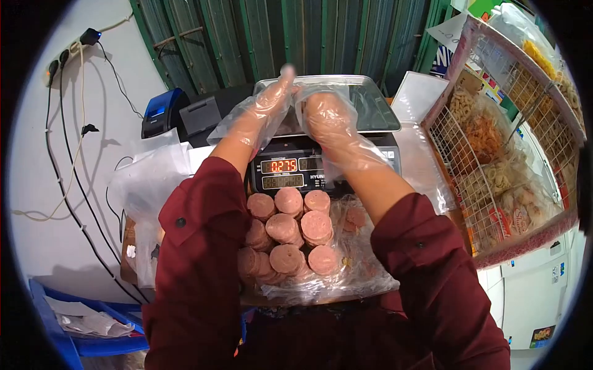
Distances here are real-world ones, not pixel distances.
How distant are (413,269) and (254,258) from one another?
216 mm

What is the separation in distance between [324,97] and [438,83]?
0.353 meters

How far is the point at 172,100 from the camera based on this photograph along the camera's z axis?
0.365 m

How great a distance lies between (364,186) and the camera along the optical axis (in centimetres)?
24.9

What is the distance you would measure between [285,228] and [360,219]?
179 mm

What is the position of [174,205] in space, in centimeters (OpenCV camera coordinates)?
(-14.2, 1.9, 18.0)

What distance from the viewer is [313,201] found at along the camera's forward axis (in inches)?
12.53

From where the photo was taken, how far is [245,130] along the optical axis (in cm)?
25.7

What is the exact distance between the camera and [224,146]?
248mm

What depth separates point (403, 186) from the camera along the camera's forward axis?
22.9 centimetres

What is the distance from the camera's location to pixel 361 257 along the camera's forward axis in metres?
0.346

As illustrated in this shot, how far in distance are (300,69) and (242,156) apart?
0.686 metres

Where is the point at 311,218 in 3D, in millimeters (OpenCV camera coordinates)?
(17, 45, 283)

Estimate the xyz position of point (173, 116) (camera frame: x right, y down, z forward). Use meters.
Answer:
(-0.318, -0.181, 0.372)

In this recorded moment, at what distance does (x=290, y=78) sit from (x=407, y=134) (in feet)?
1.327

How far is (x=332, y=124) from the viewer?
0.277 m

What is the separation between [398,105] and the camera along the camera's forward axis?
0.537 meters
